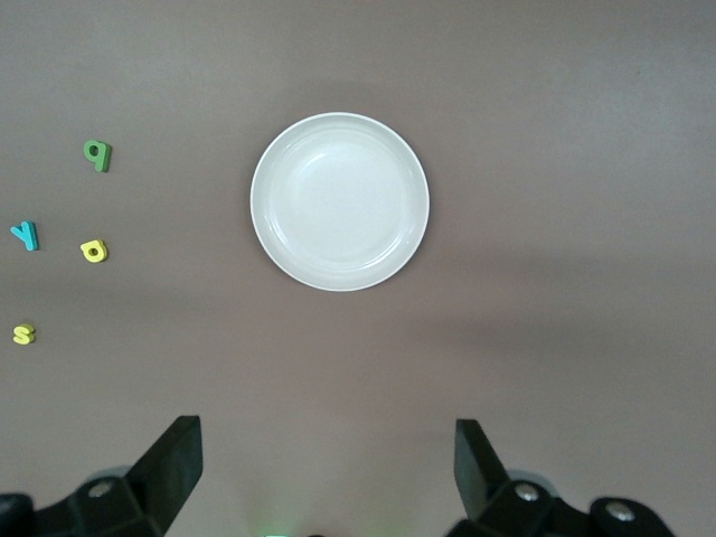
(1) Compute the norm of the vector from the spot at pixel (165, 271) to the spot at pixel (278, 431). Use cm. Roughly is fine. Use a full sentence.
Solution: The real-world distance between the spot at pixel (165, 271) and the spot at pixel (278, 431) is approximately 26 centimetres.
(2) Which one is more in the foreground, the spot at pixel (266, 515) or the spot at pixel (486, 203)? Use a full sentence.
Solution: When the spot at pixel (266, 515) and the spot at pixel (486, 203) are compared by distance to the camera, the closer is the spot at pixel (486, 203).
(3) If I'm looking through this camera, how far away is the spot at pixel (458, 218)? Use cm. Roughly is fine. Use a full sentence.
Solution: The distance between the lens and the spot at pixel (458, 218) is 51 centimetres.
(4) How far is the spot at pixel (695, 311) from where the picture was taken? Use cm. Roughly is fine. Use a full sentence.
Solution: The z-distance from the camera to the spot at pixel (695, 311) is 53 centimetres.
(5) In the actual world, the spot at pixel (695, 311) is how far from the spot at pixel (486, 203)? Use cm. Roughly is fine. Use a full sentence.
Solution: The straight-line distance between the spot at pixel (695, 311) and the spot at pixel (486, 203) is 30 centimetres.
(6) Give the depth of the spot at pixel (11, 378) relative to the camera. Use cm. Roughly is fine. Use a full sentence.
Solution: The spot at pixel (11, 378) is at a depth of 57 centimetres.
(7) need distance the spot at pixel (11, 378) to the spot at pixel (266, 515)
Use cm. Roughly is fine. Use a full sentence.
Solution: The distance from the spot at pixel (11, 378) to the spot at pixel (266, 515) is 39 centimetres.
(8) what depth is the spot at pixel (165, 271) at
Use cm. Roughly is fine. Use a full sentence.
Solution: The depth of the spot at pixel (165, 271) is 53 centimetres.
